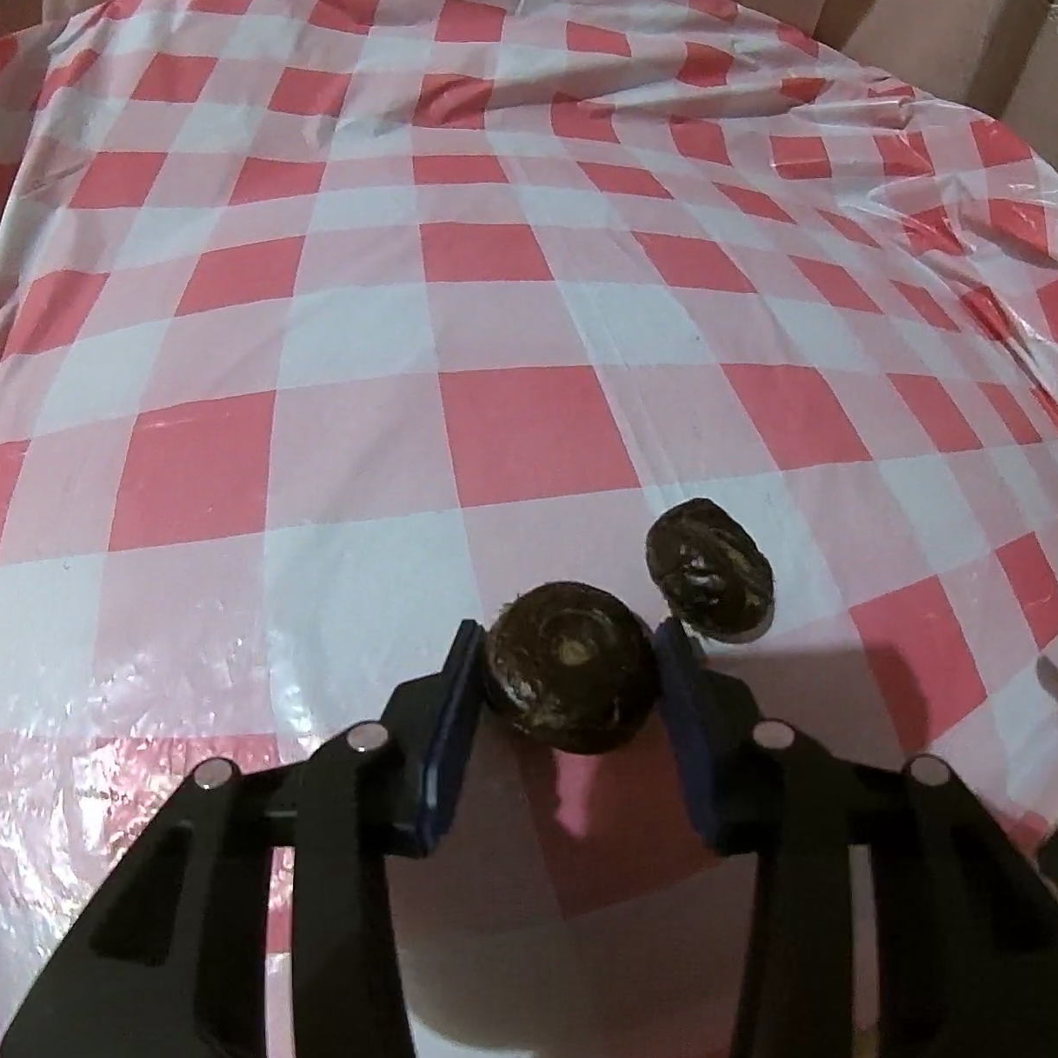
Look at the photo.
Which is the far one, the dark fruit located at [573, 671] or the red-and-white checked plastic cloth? the red-and-white checked plastic cloth
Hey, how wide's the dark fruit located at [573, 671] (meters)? 0.037 m
